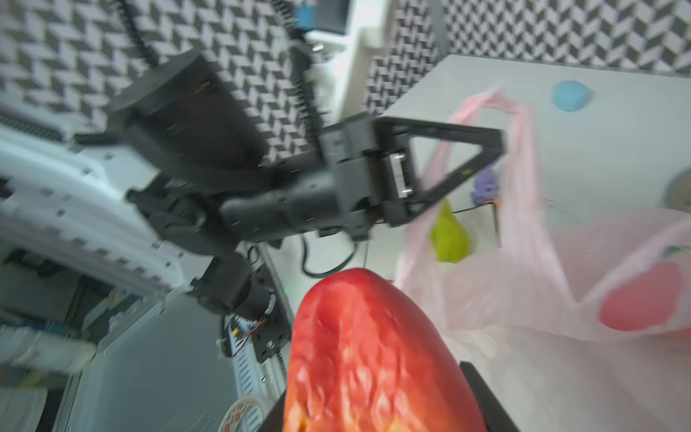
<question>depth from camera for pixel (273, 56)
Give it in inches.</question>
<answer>It's about 23.8 inches away.</answer>
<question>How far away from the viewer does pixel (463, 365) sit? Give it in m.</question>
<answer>Depth: 0.078 meters.</answer>
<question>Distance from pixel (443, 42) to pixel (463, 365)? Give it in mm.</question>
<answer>The distance is about 827 millimeters.</answer>
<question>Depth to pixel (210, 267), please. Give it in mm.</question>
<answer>Roughly 415 millimeters from the viewpoint.</answer>
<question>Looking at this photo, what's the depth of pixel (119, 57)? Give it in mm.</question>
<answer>Pixel (119, 57) sits about 495 millimeters away.</answer>
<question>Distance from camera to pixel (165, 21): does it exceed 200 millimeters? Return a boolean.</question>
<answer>True</answer>
